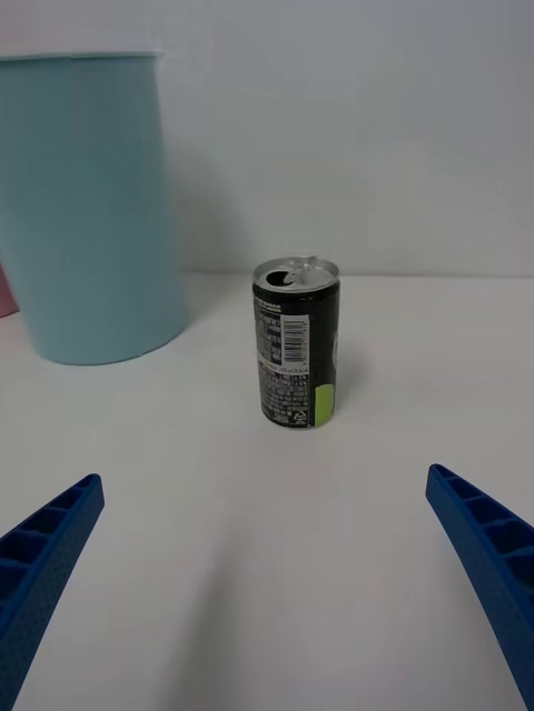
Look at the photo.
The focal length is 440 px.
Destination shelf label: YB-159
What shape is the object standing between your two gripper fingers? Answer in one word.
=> Cylinder
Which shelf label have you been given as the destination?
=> The destination shelf label is YB-159.
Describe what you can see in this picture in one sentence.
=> Two blue gripper fingers reach over a white surface towards an opened black drink can, with a light blue bin-like container at the left and a bit of something pink at the edge.
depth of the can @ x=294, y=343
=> 25.5 centimetres.
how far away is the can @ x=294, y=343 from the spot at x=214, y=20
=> 34.7 centimetres.
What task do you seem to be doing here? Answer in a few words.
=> Probably reaching to pick something up
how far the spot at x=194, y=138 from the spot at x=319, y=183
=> 14.1 centimetres.
